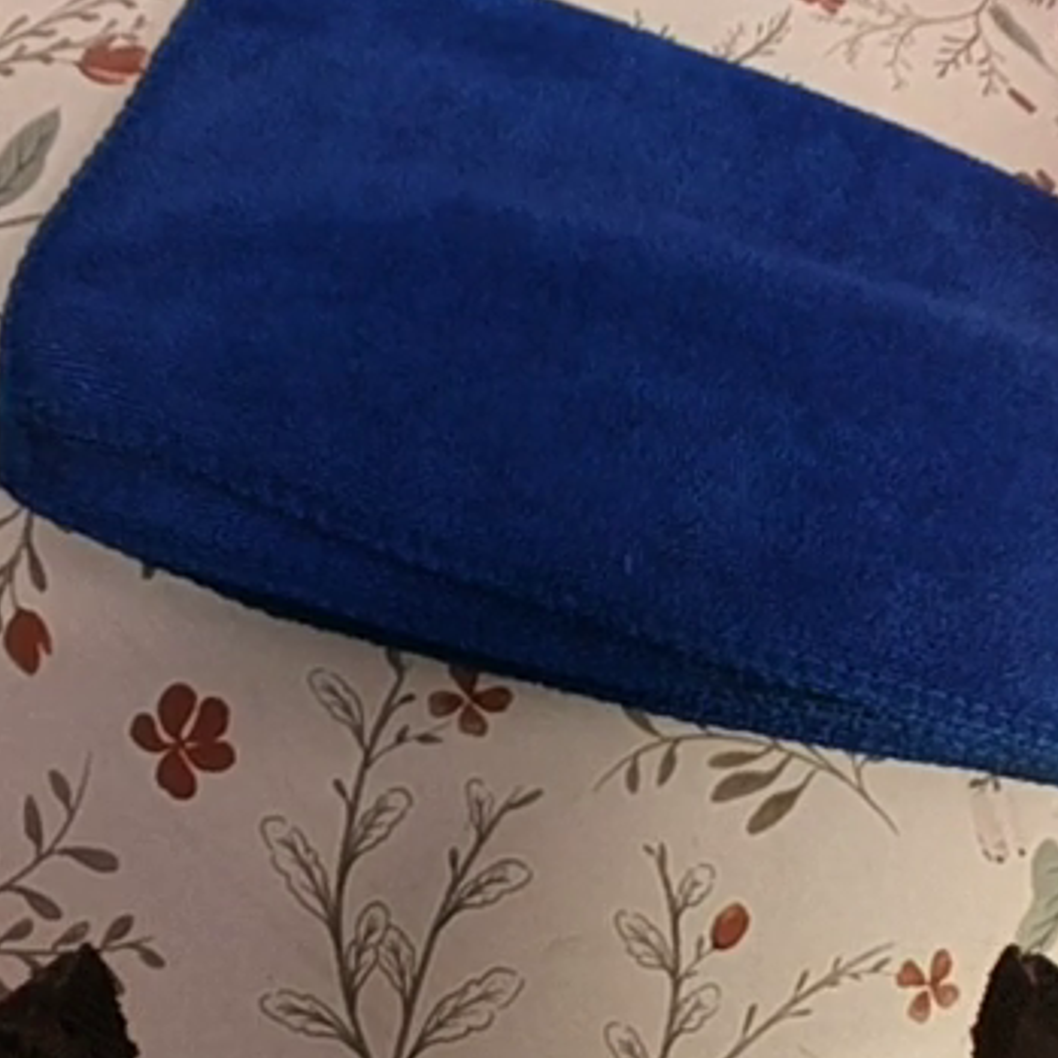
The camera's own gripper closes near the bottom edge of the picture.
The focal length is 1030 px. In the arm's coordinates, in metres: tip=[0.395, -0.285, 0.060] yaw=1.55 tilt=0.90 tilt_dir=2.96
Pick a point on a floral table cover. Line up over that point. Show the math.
Floral table cover: at (492, 959)
Going straight down, the gripper lands at: (481, 1002)
Gap right in the picture ~ 0.002 m
Gap up in the picture ~ 0.006 m
Picture right, in the arm's axes = (cos(yaw), sin(yaw)) = (cos(1.55), sin(1.55)) = (0.021, 1.000)
Picture up, in the arm's axes = (-sin(yaw), cos(yaw)) = (-1.000, 0.021)
Move = gap right * picture right + gap up * picture up = 0.002 * (0.021, 1.000) + 0.006 * (-1.000, 0.021) = (-0.006, 0.002) m
Target = tip + move = (0.395, -0.285) + (-0.006, 0.002) = (0.389, -0.283) m
Length of the move = sqrt((-0.006)**2 + 0.002**2) = 0.006 m
Lined up already (within 0.02 m)? 0.006 < 0.02, so yes
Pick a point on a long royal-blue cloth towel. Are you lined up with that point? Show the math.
Long royal-blue cloth towel: at (474, 322)
Going straight down, the gripper lands at: (481, 1002)
Gap right in the picture ~ -0.005 m
Gap up in the picture ~ 0.110 m
Picture right, in the arm's axes = (cos(yaw), sin(yaw)) = (cos(1.55), sin(1.55)) = (0.021, 1.000)
Picture up, in the arm's axes = (-sin(yaw), cos(yaw)) = (-1.000, 0.021)
Move = gap right * picture right + gap up * picture up = -0.005 * (0.021, 1.000) + 0.110 * (-1.000, 0.021) = (-0.110, -0.003) m
Target = tip + move = (0.395, -0.285) + (-0.110, -0.003) = (0.285, -0.288) m
Length of the move = sqrt((-0.110)**2 + (-0.003)**2) = 0.110 m
Lined up (within 0.02 m)? 0.110 >= 0.02, so no
